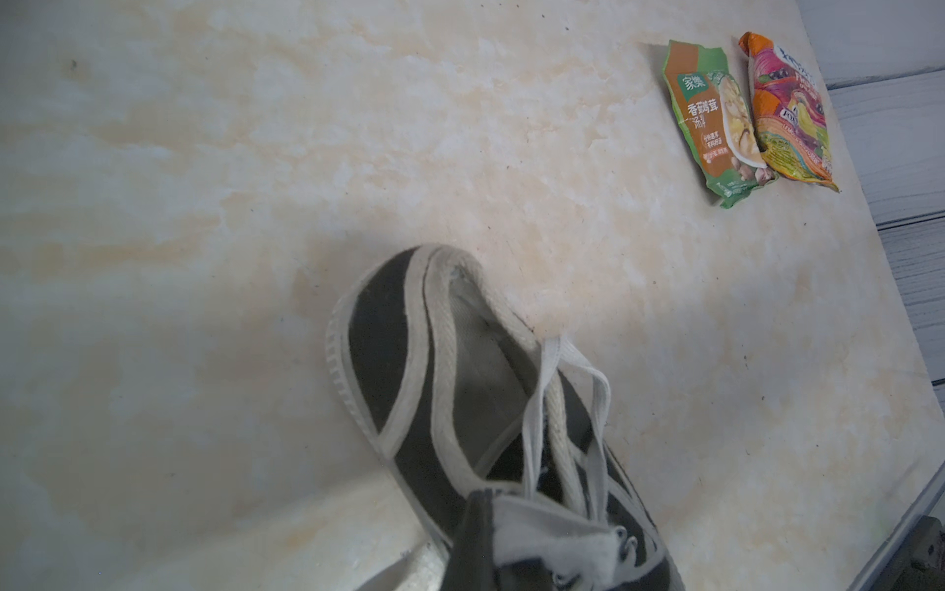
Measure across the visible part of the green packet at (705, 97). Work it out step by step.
Actual size ≈ 14.5 cm
Endpoints: (681, 42), (747, 194)
Size in pixels = √((747 - 681)² + (194 - 42)²) = 166 px
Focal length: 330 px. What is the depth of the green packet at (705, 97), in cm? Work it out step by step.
Distance = focal length × actual size / size in pixels = 330 × 14.5 / 166 = 28.8 cm
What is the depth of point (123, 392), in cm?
12.4
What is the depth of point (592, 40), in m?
0.277
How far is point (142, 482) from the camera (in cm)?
12.2
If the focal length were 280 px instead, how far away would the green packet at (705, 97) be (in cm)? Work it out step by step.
Distance = focal length × actual size / size in pixels = 280 × 14.5 / 166 = 24.5 cm
